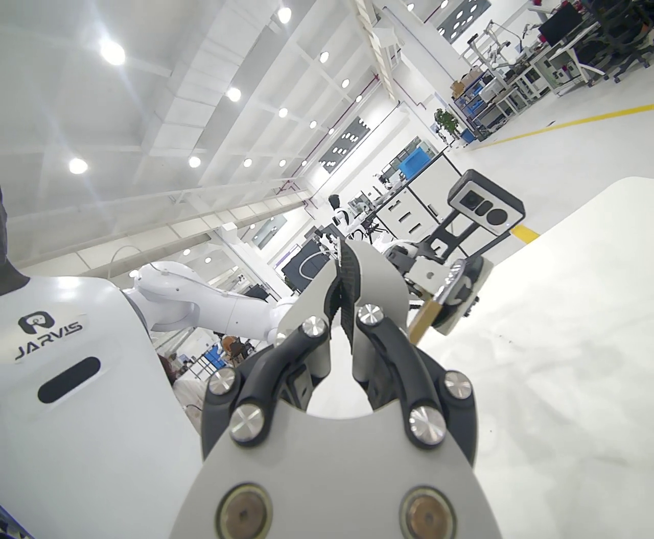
depth to pixel (99, 425): 26.3 centimetres
pixel (517, 411) depth value: 28.1 centimetres
viewer distance to pixel (102, 373): 28.9 centimetres
distance from camera to pixel (598, 224): 39.6 centimetres
foreground pick, pixel (361, 82) vs pixel (366, 324): pixel (366, 324)
spatial distance pixel (598, 224) to pixel (102, 373): 79.9 centimetres
